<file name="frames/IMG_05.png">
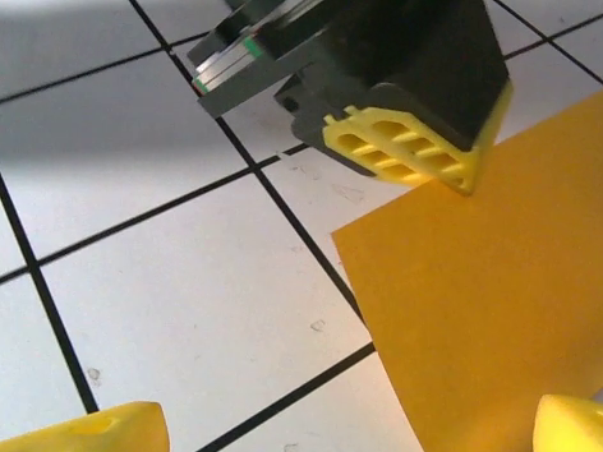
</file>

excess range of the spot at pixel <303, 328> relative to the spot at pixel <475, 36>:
1.6 inches
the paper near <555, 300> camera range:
7.3 inches
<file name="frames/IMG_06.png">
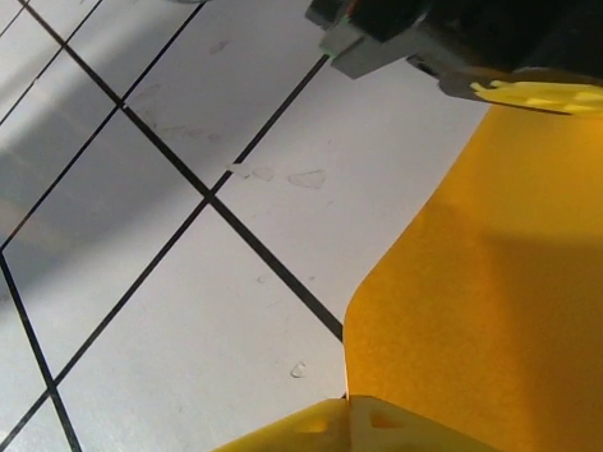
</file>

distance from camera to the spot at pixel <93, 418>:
7.5 inches
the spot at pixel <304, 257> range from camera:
6.6 inches
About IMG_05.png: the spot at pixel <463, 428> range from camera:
6.4 inches
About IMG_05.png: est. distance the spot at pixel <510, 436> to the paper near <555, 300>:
2.2 inches
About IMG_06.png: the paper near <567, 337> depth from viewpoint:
4.4 inches
